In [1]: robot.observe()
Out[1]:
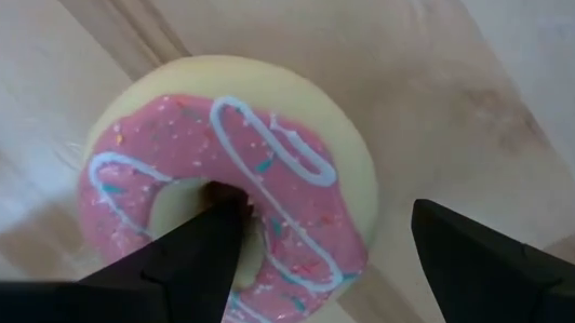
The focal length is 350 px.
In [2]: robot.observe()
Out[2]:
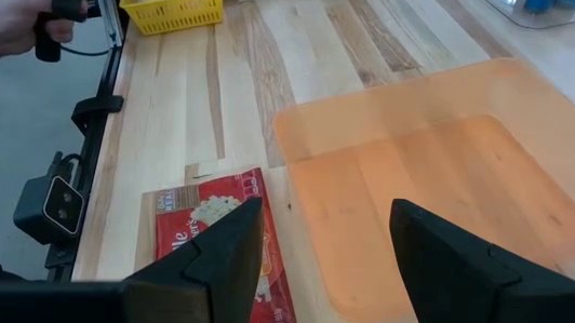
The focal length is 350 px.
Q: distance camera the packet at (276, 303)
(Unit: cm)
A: 26.4 cm
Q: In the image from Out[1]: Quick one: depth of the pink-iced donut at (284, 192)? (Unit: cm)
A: 8.4 cm
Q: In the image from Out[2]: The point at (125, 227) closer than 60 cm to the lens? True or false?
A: True
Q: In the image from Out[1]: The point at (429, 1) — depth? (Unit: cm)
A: 8.7 cm
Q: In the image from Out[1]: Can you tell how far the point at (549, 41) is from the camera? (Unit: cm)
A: 8.8 cm
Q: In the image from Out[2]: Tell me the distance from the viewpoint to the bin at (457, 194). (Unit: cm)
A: 32.5 cm
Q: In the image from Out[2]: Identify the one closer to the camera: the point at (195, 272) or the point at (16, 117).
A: The point at (195, 272)
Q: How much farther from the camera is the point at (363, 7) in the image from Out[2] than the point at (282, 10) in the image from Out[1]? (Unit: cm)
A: 46.5 cm
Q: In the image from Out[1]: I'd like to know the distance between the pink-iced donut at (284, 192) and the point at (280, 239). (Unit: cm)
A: 1.3 cm
